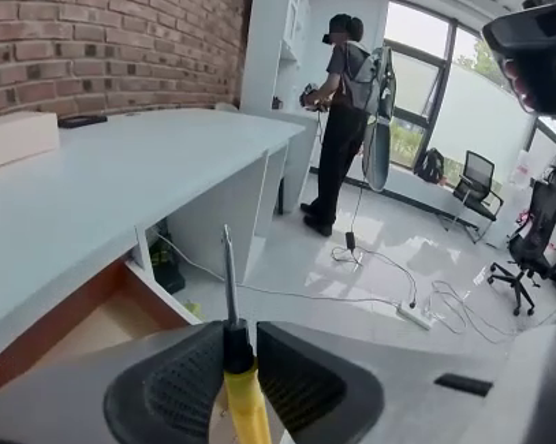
> What's the z-distance of point (x=362, y=291) from the camera?
I'd say 1.20m.
> From this vantage point, how far off is point (x=198, y=89)?
About 1.01m.
> Of point (x=167, y=271) and point (x=242, y=89), which one is farther from the camera?
It's point (x=242, y=89).
> Between point (x=284, y=189) and point (x=312, y=133), which is nearer the lens?
Should be point (x=312, y=133).
